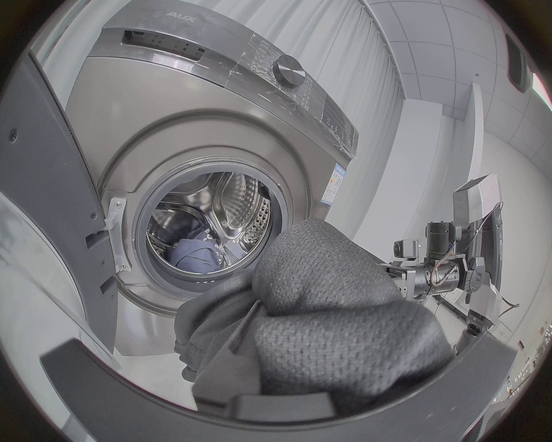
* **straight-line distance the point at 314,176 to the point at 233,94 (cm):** 23.6
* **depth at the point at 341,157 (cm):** 35.9
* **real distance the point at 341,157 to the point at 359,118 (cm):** 130.2
